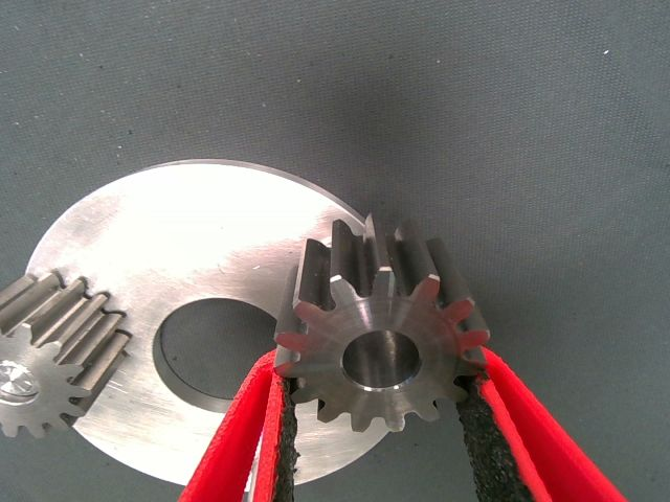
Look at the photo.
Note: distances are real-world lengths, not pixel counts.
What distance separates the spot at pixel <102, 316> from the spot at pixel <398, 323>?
Roughly 10.0 cm.
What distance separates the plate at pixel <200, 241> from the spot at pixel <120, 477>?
Roughly 12.4 cm.
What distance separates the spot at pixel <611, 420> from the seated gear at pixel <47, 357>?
Roughly 20.5 cm.
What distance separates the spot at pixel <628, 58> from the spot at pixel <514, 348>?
Roughly 9.9 cm.
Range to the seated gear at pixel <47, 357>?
About 10.5 cm.
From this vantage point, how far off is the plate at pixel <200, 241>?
The plate at pixel <200, 241> sits about 12.1 cm away.
